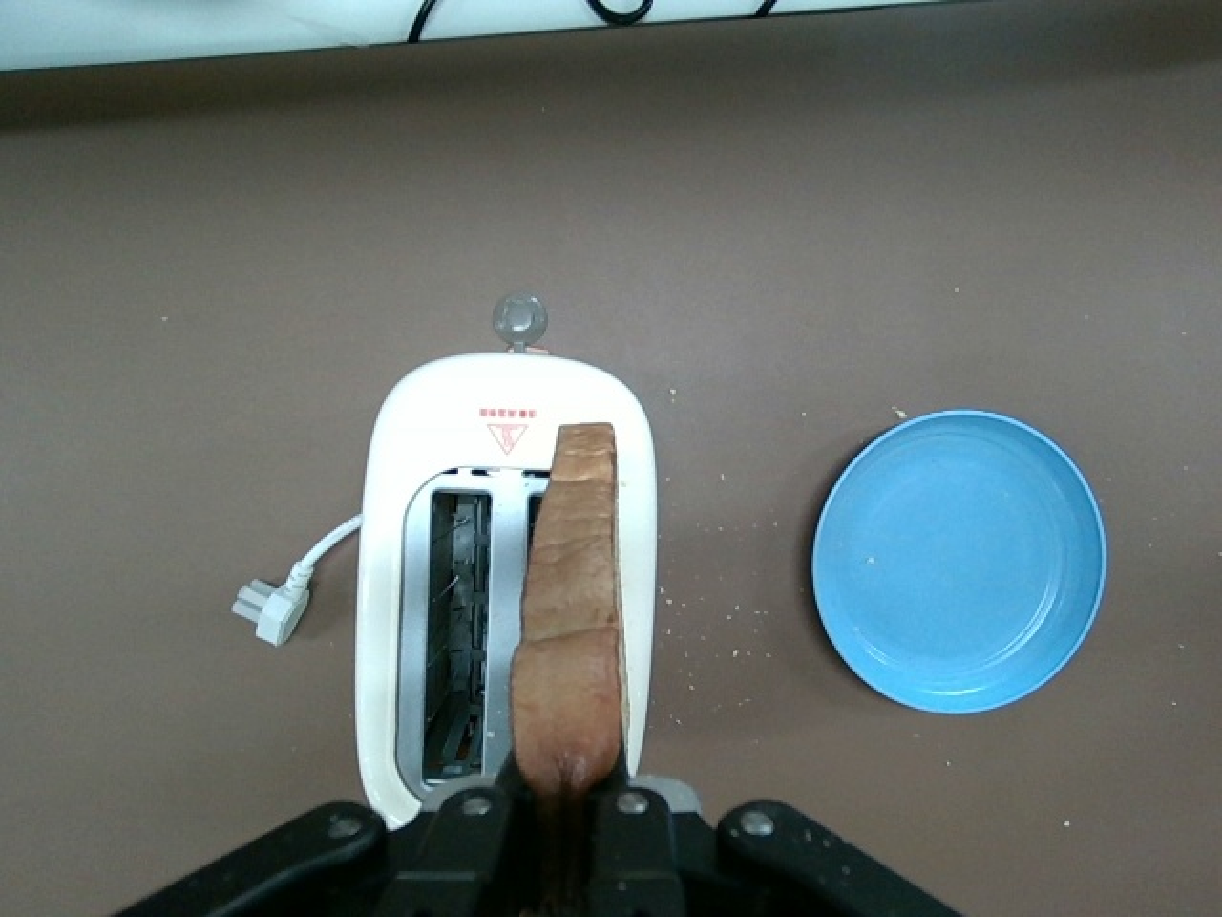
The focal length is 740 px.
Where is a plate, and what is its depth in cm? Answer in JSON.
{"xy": [961, 558], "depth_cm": 49.6}
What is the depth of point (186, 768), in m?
0.46
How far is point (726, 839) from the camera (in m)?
0.11
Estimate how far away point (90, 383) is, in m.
0.45
